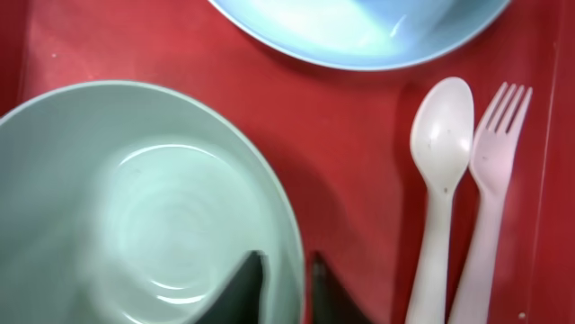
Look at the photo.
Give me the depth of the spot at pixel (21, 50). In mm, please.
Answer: 134
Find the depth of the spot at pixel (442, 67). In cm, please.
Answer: 15.5
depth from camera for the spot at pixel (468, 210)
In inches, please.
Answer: 6.1
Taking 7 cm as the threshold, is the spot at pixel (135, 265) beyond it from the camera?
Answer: yes
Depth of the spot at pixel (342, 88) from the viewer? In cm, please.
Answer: 15.0
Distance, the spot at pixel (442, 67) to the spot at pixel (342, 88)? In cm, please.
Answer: 5.6
